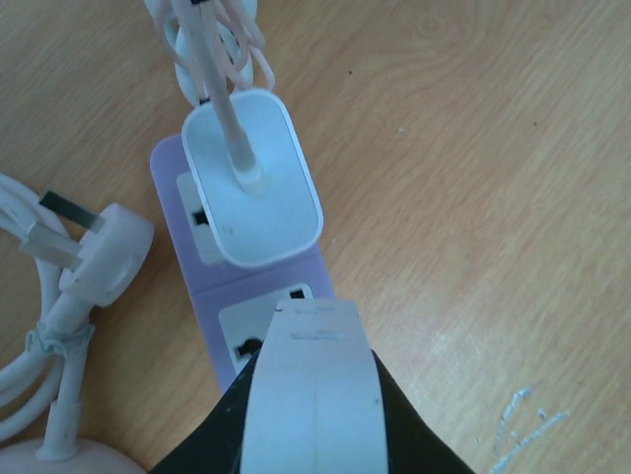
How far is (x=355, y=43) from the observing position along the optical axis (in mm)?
173

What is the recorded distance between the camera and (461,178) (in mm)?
174

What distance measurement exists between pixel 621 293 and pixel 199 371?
0.636 ft

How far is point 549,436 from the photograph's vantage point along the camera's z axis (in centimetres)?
17.2

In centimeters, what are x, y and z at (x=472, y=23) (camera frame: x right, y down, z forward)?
(7.5, -9.8, 17.8)

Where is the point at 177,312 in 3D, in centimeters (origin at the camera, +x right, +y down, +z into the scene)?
(-5.7, 3.3, 16.3)

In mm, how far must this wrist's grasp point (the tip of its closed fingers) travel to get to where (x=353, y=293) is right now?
75

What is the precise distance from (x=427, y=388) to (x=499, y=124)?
0.123 meters

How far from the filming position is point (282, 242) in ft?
0.311

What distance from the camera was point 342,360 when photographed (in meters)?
0.066

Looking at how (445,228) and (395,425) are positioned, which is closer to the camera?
(395,425)

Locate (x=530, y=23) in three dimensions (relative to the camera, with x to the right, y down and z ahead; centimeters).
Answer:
(10.3, -9.9, 18.0)

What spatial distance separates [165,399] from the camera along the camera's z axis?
0.161 m

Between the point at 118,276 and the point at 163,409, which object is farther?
the point at 163,409

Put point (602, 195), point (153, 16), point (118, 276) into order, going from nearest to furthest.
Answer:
point (118, 276) < point (153, 16) < point (602, 195)

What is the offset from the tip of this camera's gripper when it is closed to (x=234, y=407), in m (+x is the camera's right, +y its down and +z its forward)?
(-0.013, -0.007, -0.036)

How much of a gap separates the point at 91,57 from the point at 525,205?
0.204 meters

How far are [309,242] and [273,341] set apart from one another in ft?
0.097

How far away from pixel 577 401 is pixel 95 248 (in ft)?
0.694

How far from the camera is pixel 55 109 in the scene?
0.163 meters

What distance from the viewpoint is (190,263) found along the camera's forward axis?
134mm

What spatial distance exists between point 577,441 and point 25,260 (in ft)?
0.831

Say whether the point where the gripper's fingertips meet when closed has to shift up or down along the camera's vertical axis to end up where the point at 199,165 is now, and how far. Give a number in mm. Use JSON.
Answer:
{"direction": "up", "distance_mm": 51}

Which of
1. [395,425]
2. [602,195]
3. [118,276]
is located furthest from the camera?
[602,195]

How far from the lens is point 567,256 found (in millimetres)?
176

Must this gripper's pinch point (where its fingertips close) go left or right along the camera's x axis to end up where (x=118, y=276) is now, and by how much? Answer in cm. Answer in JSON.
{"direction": "left", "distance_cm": 6.7}
